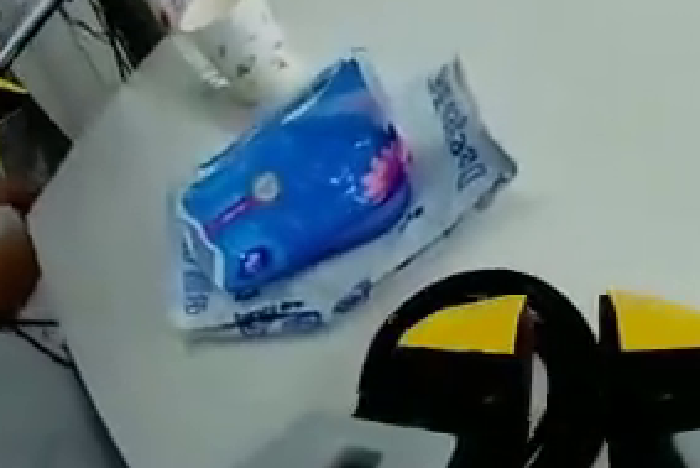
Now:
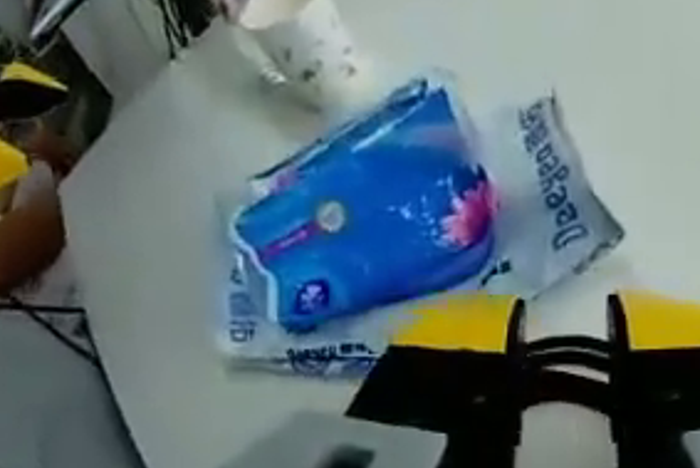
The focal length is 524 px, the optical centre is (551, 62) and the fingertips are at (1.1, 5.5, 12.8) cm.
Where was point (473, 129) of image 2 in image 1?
[384, 94]
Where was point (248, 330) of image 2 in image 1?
[201, 304]
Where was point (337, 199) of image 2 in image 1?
[270, 170]
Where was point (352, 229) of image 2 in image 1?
[285, 196]
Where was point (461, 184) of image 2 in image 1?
[377, 144]
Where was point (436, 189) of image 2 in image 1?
[356, 151]
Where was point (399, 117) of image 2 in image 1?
[321, 91]
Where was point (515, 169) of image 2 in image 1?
[424, 127]
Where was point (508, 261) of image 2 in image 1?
[421, 206]
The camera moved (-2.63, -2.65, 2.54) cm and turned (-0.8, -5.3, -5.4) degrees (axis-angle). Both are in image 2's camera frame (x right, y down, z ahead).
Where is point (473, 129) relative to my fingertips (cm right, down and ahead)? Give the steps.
Same point in image 1: (384, 94)
Lens distortion: small
With the camera's turn undone = (384, 94) rotated by (0.8, 5.3, 5.4) degrees = (434, 73)
Parallax in y = 73 - 129 = -56 px
Pixels from centre = 73 - 62 = 11 px
Depth = (focal length * move down - pixels from centre * move ahead) / parallax = (524 * (-2.65) - 11 * 2.54) / (-56) = (-1388.6 - 27.94) / (-56) = -1416.54 / (-56) = 25.3 cm
Right of the camera = (x - centre x) * depth / focal length = (473 - 551) * 25.3 / 524 = -3.8 cm
Down from the camera = (y - centre y) * depth / focal length = (129 - 62) * 25.3 / 524 = 3.2 cm
Offset = (right, down, depth) - fingertips = (-3.8, 3.2, 25.3) - (1.1, 5.5, 12.8) = (-4.9, -2.3, 12.5) cm
Between the fingers? no
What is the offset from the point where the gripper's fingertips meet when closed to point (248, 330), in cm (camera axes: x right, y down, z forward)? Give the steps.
Same point in image 1: (201, 304)
Lens distortion: too large to triangulate
Estimated depth ~ 20.5 cm
Right of the camera ~ -15.2 cm
Down from the camera ~ 13.5 cm
Offset = (right, down, depth) - fingertips = (-15.2, 13.5, 20.5) - (1.1, 5.5, 12.8) = (-16.3, 8.0, 7.7) cm
Between the fingers? no
